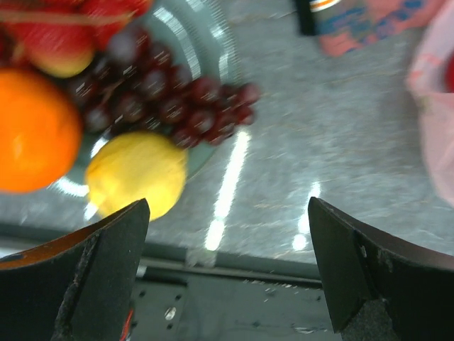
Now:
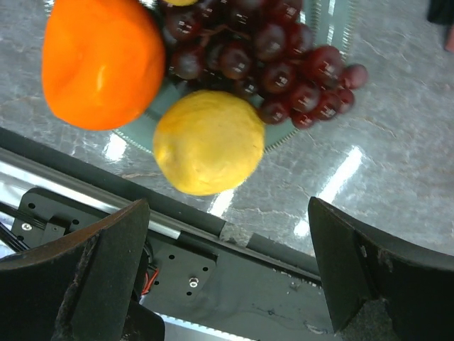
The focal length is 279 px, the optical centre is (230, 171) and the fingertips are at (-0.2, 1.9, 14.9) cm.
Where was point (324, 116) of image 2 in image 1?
[222, 132]
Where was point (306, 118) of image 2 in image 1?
[218, 135]
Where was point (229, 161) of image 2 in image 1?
[147, 188]
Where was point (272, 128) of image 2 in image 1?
[194, 151]
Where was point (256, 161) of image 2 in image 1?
[181, 183]
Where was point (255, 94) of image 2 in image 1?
[160, 127]
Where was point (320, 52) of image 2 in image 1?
[197, 83]
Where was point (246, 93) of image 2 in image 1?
[153, 128]
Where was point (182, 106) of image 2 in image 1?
[101, 153]
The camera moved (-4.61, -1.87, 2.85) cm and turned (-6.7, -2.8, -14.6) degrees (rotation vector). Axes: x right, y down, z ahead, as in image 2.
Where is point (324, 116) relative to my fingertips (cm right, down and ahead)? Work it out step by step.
Match in image 1: (222, 132)
Lens distortion: small
Corrected for the turn = (222, 132) rotated by (6.7, 2.8, 14.6) degrees = (250, 99)
Shift in x = 250 − 324 = -74 px
Pixels from centre = 250 − 230 = 20 px
Depth = (focal length × move right − pixels from centre × move ahead) ÷ shift = (279 × (-4.61) − 20 × 2.85) ÷ (-74) = (-1286.19 − 57) ÷ (-74) = -1343.19 ÷ (-74) = 18.2 cm
Right of the camera = (x − centre x) × depth ÷ focal length = (324 − 230) × 18.2 ÷ 279 = 6.1 cm
Down from the camera = (y − centre y) × depth ÷ focal length = (116 − 171) × 18.2 ÷ 279 = -3.6 cm
Offset = (right, down, depth) − fingertips = (6.1, -3.6, 18.2) − (-0.2, 1.9, 14.9) = (6.3, -5.5, 3.3) cm
Between the fingers? no
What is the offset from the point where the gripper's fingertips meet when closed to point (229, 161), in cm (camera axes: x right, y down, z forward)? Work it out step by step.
Match in image 1: (147, 188)
Lens distortion: small
Corrected for the turn = (147, 188) rotated by (6.7, 2.8, 14.6) degrees = (164, 136)
Shift in x = 164 − 229 = -65 px
Pixels from centre = 164 − 230 = -66 px
Depth = (focal length × move right − pixels from centre × move ahead) ÷ shift = (279 × (-4.61) − (-66) × 2.85) ÷ (-65) = (-1286.19 − (-188.1)) ÷ (-65) = -1098.09 ÷ (-65) = 16.9 cm
Right of the camera = (x − centre x) × depth ÷ focal length = (229 − 230) × 16.9 ÷ 279 = -0.1 cm
Down from the camera = (y − centre y) × depth ÷ focal length = (161 − 171) × 16.9 ÷ 279 = -0.6 cm
Offset = (right, down, depth) − fingertips = (-0.1, -0.6, 16.9) − (-0.2, 1.9, 14.9) = (0.1, -2.5, 2.0) cm
Between the fingers? no
